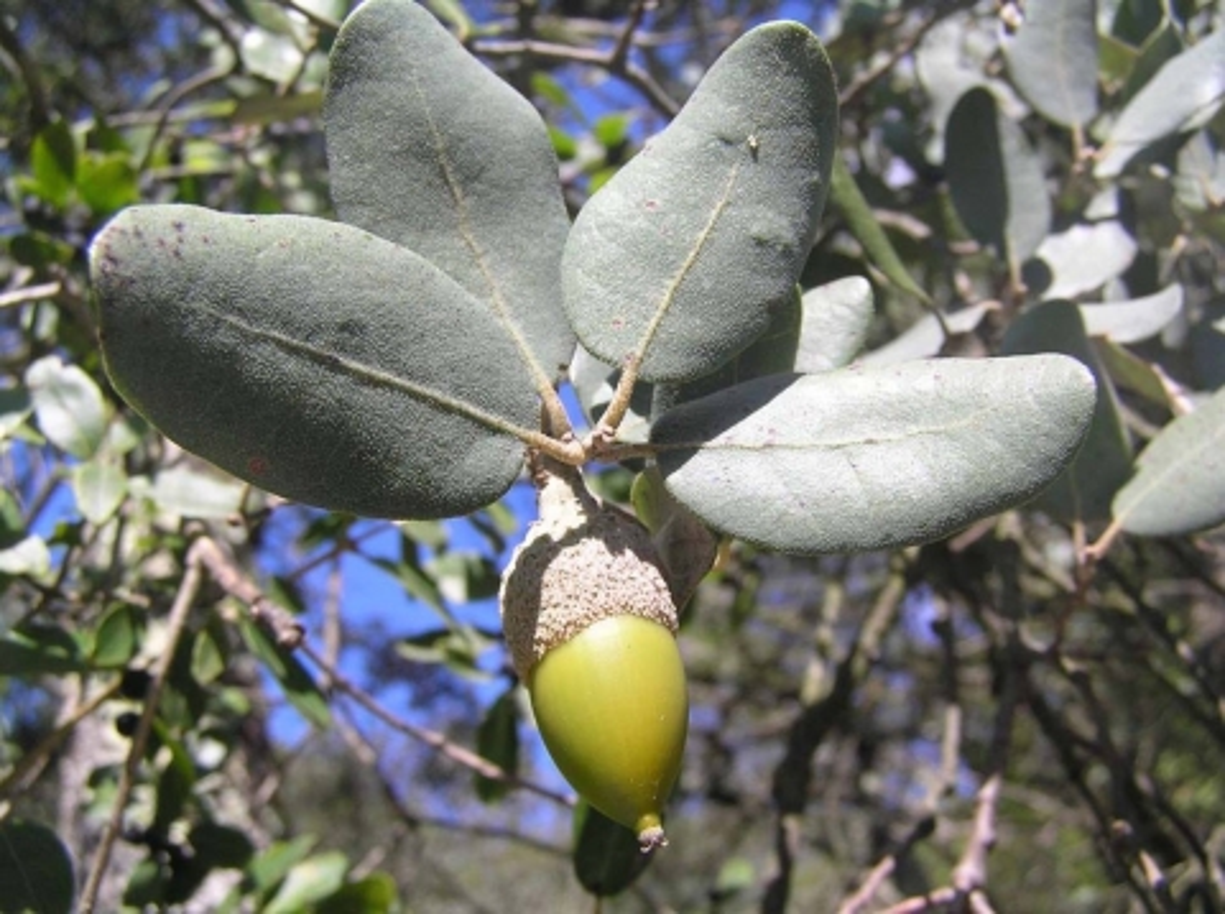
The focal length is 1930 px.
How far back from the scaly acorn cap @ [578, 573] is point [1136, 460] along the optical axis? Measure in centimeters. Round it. Something like 5 cm.
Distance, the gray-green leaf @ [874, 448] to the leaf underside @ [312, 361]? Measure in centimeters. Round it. Straight line: 4 cm.
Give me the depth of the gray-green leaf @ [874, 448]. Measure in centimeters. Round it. That's 15 cm.
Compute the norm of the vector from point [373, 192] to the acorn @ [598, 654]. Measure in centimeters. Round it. approx 4 cm
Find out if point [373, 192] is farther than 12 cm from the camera yes
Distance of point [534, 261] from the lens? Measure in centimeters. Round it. Roughly 16 cm.
